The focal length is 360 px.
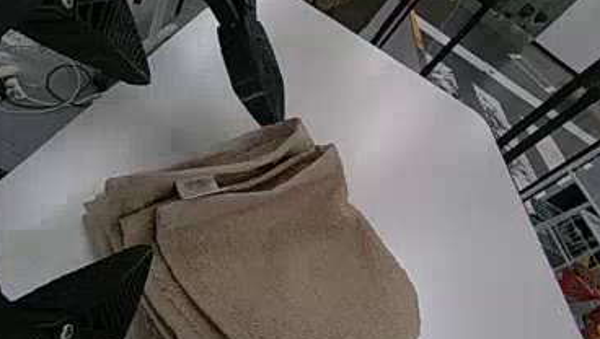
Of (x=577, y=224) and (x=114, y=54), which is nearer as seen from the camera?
(x=114, y=54)

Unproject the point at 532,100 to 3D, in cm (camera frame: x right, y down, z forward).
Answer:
(352.6, -105.5, 545.0)

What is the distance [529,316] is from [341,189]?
0.290 metres

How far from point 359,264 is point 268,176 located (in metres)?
0.095

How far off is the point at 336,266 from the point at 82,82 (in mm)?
1524

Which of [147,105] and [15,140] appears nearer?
[147,105]

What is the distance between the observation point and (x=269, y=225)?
0.255 meters

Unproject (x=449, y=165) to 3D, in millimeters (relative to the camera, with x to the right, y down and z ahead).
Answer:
(230, -6, 553)

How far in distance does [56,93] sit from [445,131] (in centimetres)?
138.0

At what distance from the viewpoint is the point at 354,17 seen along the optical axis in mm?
1879

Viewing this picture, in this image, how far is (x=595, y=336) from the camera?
48.67 inches

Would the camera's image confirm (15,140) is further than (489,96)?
No

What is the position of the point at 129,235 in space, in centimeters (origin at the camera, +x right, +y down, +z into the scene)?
(-10.4, 4.0, 21.3)

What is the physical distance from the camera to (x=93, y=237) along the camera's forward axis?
0.222m

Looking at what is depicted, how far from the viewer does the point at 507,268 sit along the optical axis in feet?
1.482

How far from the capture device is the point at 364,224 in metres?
0.297

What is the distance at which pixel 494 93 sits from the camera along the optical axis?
4543 millimetres

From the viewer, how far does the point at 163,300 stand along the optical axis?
0.658ft

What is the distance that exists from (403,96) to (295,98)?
0.881 ft

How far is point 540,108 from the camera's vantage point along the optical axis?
180.3 centimetres

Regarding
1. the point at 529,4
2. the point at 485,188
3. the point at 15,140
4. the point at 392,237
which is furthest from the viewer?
the point at 529,4

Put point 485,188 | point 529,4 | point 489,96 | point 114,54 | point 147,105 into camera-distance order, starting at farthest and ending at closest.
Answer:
point 529,4
point 489,96
point 485,188
point 147,105
point 114,54

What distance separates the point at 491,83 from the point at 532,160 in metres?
1.590
